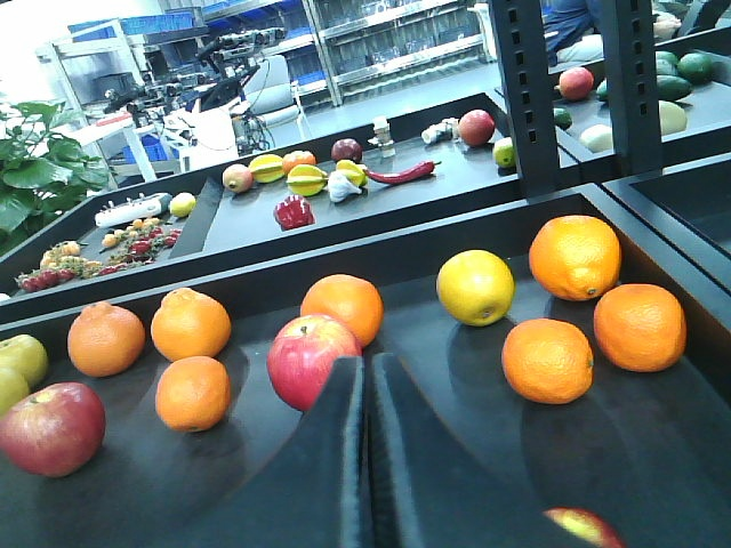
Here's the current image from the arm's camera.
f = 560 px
How far away from the viewer does the spot at pixel <398, 177> sit in mm? Leave out the unit. Answer: 1181
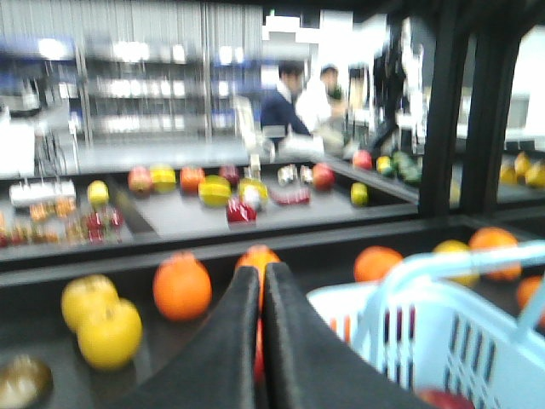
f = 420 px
How far away from the viewer does the spot at pixel <209, 305> sit in mm? Leave out the unit. Answer: 732
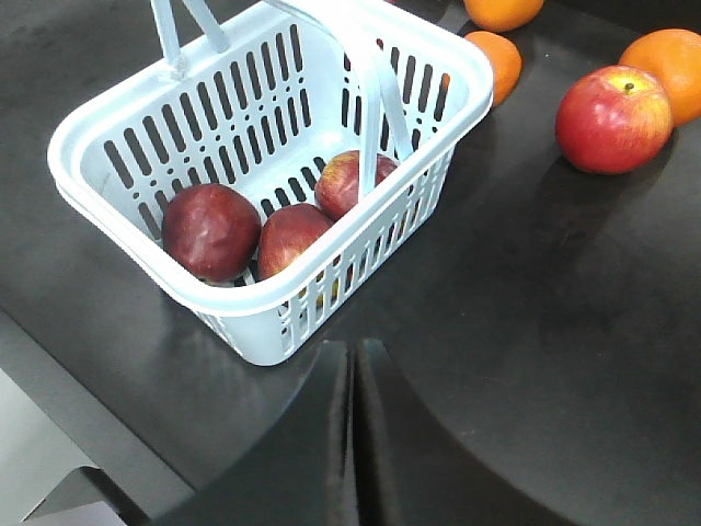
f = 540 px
How far away from the viewer does the spot at pixel <617, 47> sit in mm? Leave out the unit. Answer: 627
